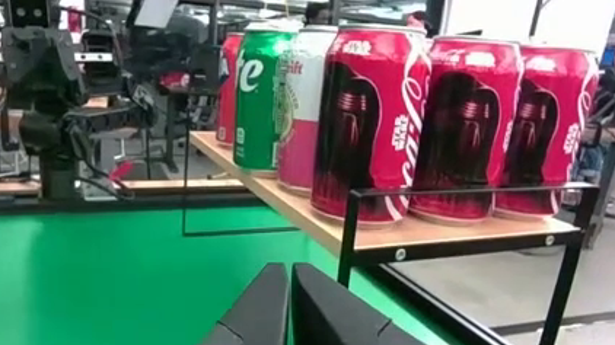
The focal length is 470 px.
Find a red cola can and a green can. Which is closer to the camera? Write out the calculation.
Red cola can: at (376, 77), depth ≈ 27.2 cm
Green can: at (265, 41), depth ≈ 39.0 cm
Depths: 27.2 < 39.0
Answer: red cola can
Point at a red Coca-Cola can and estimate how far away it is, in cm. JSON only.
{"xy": [477, 63], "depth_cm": 30.5}
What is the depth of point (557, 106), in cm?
31.9
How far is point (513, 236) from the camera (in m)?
0.325
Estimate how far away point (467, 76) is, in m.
0.305
